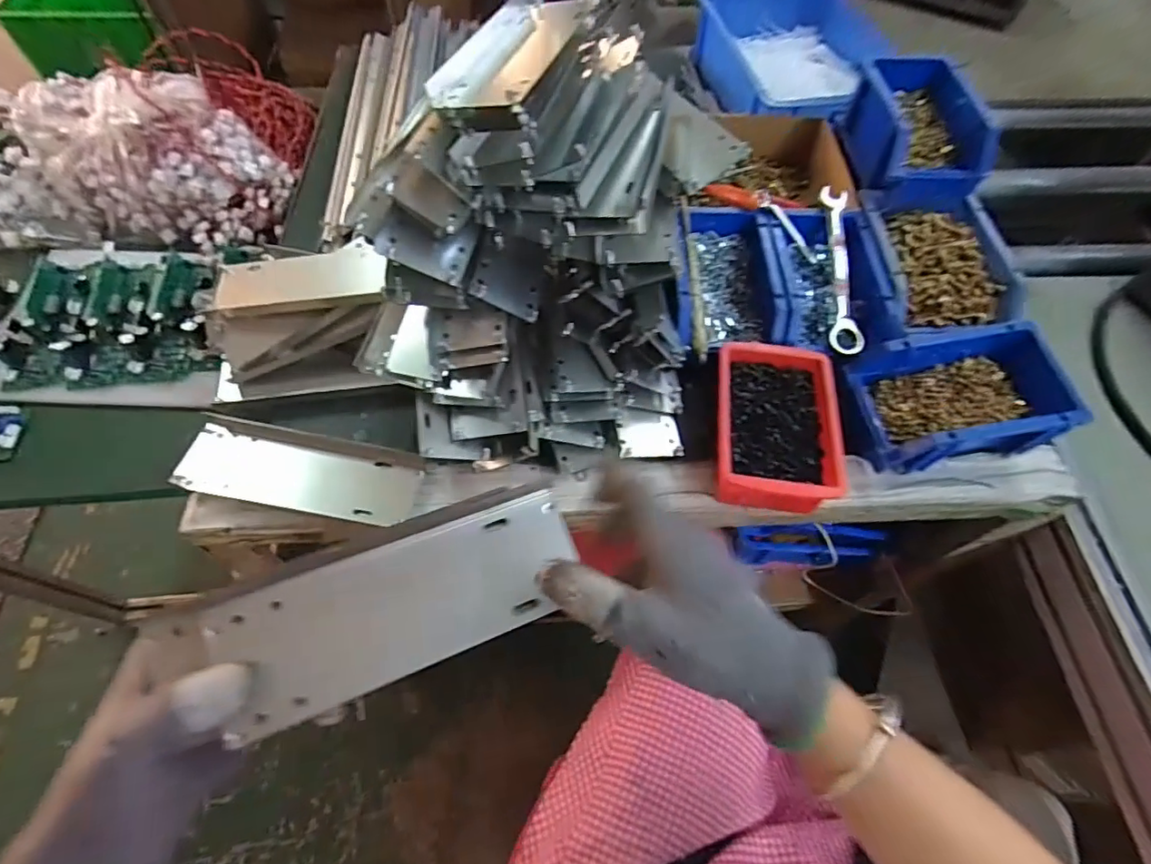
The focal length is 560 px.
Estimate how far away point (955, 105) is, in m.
0.568
